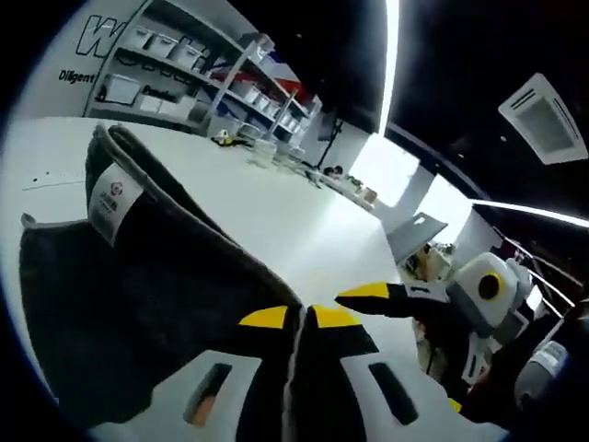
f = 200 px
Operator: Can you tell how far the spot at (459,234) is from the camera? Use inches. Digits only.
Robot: 191.6
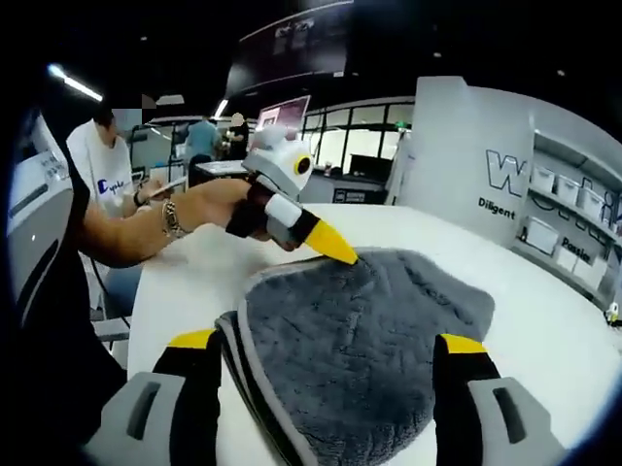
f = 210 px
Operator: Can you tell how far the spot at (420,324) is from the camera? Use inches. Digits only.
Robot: 7.2
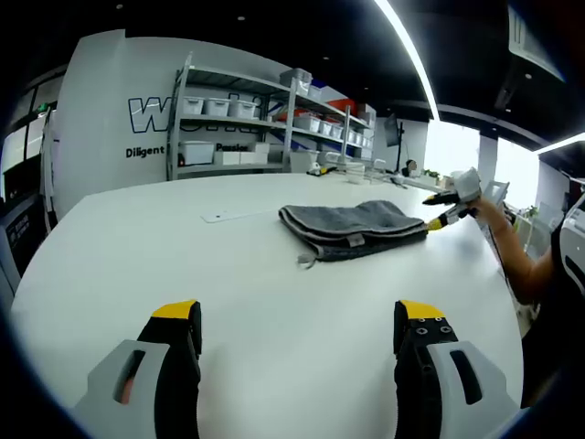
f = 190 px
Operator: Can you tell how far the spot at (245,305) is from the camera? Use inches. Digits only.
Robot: 6.9
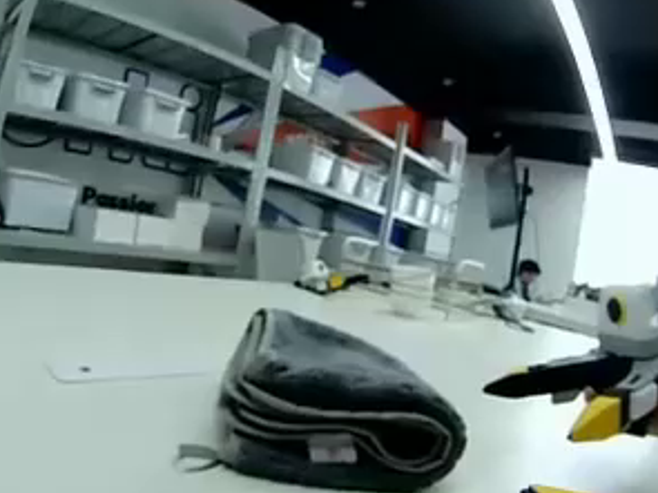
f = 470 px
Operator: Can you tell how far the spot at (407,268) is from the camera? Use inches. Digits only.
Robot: 49.1
